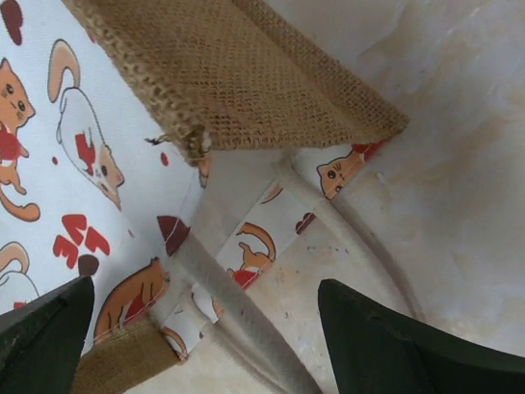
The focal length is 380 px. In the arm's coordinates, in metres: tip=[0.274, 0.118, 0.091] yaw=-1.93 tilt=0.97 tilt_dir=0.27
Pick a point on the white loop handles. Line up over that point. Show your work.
White loop handles: pixel (241, 313)
Going straight down, the gripper lands at: (300, 256)
Error right in the picture ≈ 0.033 m (measured parallel to the ground, though from here the point appears left of the landing spot)
Error up in the picture ≈ 0.003 m
Picture right, in the arm's axes = (cos(yaw), sin(yaw)) = (cos(-1.93), sin(-1.93)) = (-0.352, -0.936)
Picture up, in the arm's axes = (-sin(yaw), cos(yaw)) = (0.936, -0.352)
Move = error right × picture right + error up × picture up = 0.033 × (-0.352, -0.936) + 0.003 × (0.936, -0.352) = (-0.009, -0.032) m
New position = tip + move = (0.274, 0.118) + (-0.009, -0.032) = (0.265, 0.086) m
Distance to move = √((-0.009)² + (-0.032)²) = 0.033 m
Lined up before moving (within 0.02 m)? 0.033 ≥ 0.02, so no
